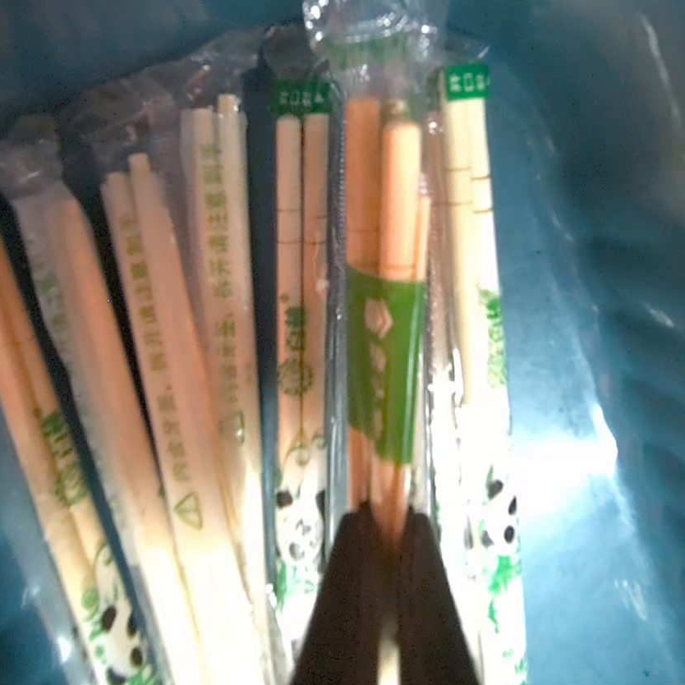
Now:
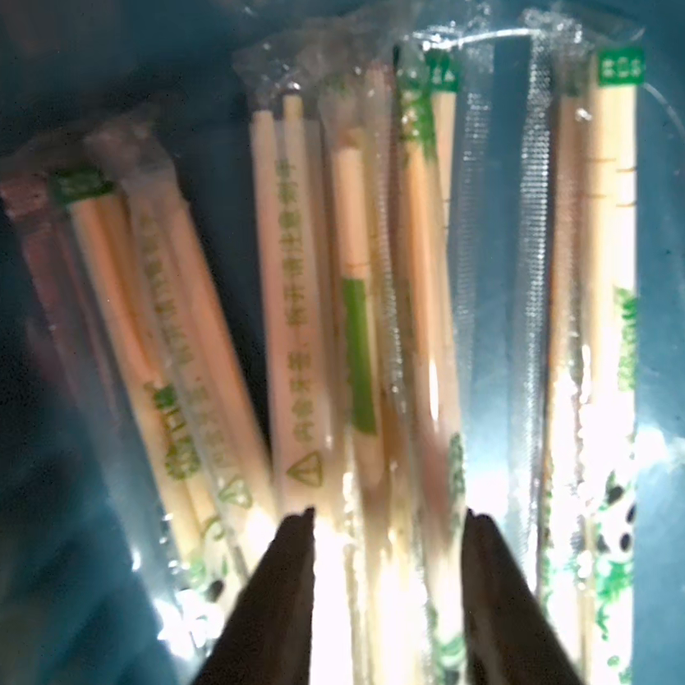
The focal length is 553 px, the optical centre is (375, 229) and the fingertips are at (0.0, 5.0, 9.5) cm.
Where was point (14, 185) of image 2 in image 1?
out of view
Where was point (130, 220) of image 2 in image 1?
[19, 241]
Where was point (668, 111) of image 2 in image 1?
[522, 119]
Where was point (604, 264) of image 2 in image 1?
[467, 268]
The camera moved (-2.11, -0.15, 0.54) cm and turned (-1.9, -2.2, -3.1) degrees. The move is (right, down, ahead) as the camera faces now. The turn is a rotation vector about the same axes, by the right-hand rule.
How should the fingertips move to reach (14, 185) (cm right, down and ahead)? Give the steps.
In image 1: out of view, so can't triangulate
Depth by eye ≈ 9.8 cm
Right of the camera = (x - centre x) · depth / focal length = (14 - 375) · 9.8 / 553 = -6.4 cm
Down from the camera = (y - centre y) · depth / focal length = (185 - 229) · 9.8 / 553 = -0.8 cm
Offset = (right, down, depth) - fingertips = (-6.4, -0.8, 9.8) - (0.0, 5.0, 9.5) = (-6.4, -5.8, 0.3) cm
Between the fingers? no
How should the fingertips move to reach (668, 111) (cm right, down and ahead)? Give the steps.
In image 1: (522, 119)
Lens distortion: small
Corrected for the turn = (522, 119) rotated by (1.9, 2.2, 3.1) degrees = (552, 107)
Disparity in x = 552 - 668 = -116 px
Pixels from centre = 552 - 375 = 177 px
Depth = (focal length · move right - pixels from centre · move ahead) / disparity = (553 · (-2.11) - 177 · 0.54) / (-116) = (-1166.83 - 95.58) / (-116) = -1262.41 / (-116) = 10.9 cm
Right of the camera = (x - centre x) · depth / focal length = (668 - 375) · 10.9 / 553 = 5.8 cm
Down from the camera = (y - centre y) · depth / focal length = (111 - 229) · 10.9 / 553 = -2.3 cm
Offset = (right, down, depth) - fingertips = (5.8, -2.3, 10.9) - (0.0, 5.0, 9.5) = (5.8, -7.3, 1.4) cm
Between the fingers? no
